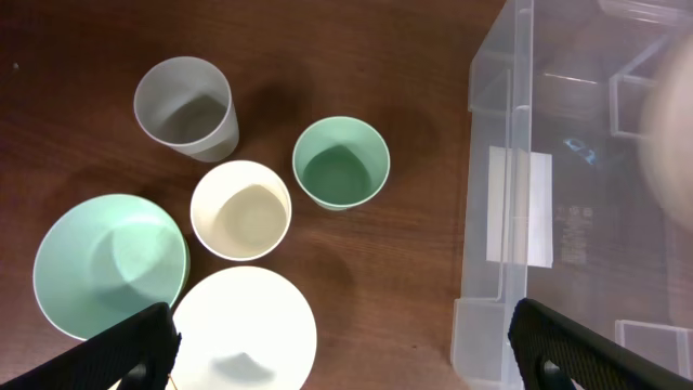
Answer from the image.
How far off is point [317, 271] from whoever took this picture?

34.8 cm.

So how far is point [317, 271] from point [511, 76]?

24.4 cm.

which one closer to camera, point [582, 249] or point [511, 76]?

Point [511, 76].

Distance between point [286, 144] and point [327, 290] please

15.6 cm.

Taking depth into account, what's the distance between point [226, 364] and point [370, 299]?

14.6 cm.

